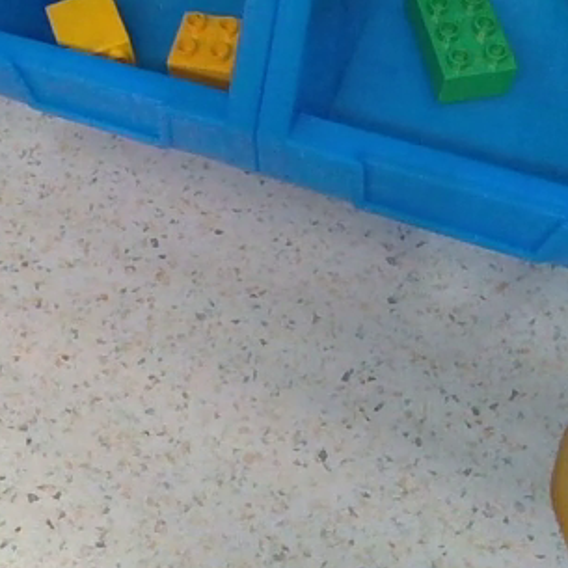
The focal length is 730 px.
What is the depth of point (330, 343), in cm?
28.9
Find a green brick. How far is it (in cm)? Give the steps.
Location: (468, 56)
Opposite edges: (419, 47), (498, 21)
Apparent size = sqrt((498 - 419)^2 + (47 - 21)^2) = 83 px
Actual size: about 3.5 cm
Distance from the camera = focal length * actual size / apparent size = 730 * 3.5 / 83 = 30.8 cm
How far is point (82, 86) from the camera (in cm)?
30.3
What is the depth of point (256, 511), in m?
0.263
